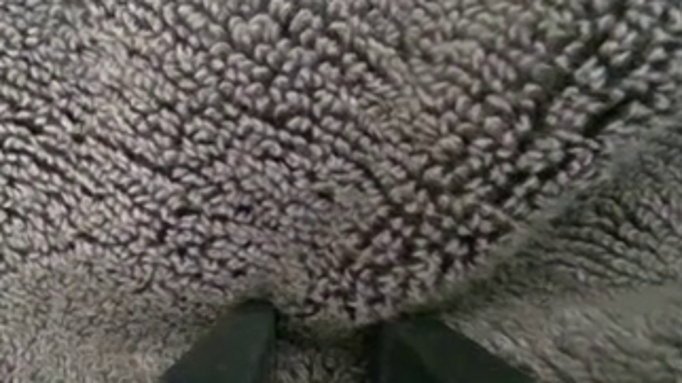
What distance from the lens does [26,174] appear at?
95 mm

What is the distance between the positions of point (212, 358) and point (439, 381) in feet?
0.08

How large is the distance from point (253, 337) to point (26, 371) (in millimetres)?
44

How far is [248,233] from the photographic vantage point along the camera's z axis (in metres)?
0.10

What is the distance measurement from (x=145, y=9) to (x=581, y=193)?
0.207ft

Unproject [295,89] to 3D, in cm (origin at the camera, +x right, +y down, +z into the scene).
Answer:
(-0.6, -1.3, 9.1)

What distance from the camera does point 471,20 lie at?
0.295ft

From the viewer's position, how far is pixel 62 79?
0.09 metres

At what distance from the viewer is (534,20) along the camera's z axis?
0.09 metres

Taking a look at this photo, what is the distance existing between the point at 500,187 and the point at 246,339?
0.128 feet

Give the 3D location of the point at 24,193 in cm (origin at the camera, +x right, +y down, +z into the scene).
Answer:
(-4.6, 0.0, 9.6)

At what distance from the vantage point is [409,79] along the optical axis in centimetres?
9.2

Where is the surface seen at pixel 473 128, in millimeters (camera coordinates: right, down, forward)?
(17, -8, 92)

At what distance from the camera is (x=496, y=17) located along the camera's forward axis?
90mm

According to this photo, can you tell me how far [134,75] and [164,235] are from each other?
2.3 centimetres

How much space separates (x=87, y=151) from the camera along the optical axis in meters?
0.09

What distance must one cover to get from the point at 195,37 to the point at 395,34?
0.085ft

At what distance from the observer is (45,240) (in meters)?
0.10
